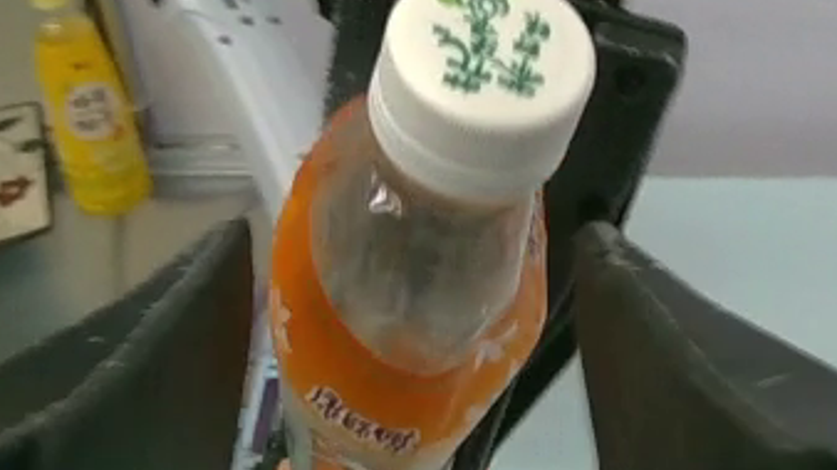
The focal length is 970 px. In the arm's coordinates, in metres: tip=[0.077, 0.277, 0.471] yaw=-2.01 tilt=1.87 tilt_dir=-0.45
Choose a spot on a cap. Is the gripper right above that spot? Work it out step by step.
Cap: pixel (484, 80)
Spot straight below the gripper: (414, 236)
Offset right in the image ~ 0.010 m
Offset up in the image ~ -0.006 m (measured parallel to the ground, though from here the point appears above the landing spot)
Image right, in the arm's axes = (cos(yaw), sin(yaw)) = (cos(-2.01), sin(-2.01)) = (-0.425, -0.905)
Image up, in the arm's axes = (-sin(yaw), cos(yaw)) = (0.905, -0.425)
Move = offset right * image right + offset up * image up = 0.010 * (-0.425, -0.905) + (-0.006) * (0.905, -0.425) = (-0.010, -0.007) m
Goal = tip + move = (0.077, 0.277) + (-0.010, -0.007) = (0.067, 0.270) m
Distance to move = sqrt((-0.010)**2 + (-0.007)**2) = 0.012 m
Lined up (within 0.02 m)? 0.012 < 0.02, so yes
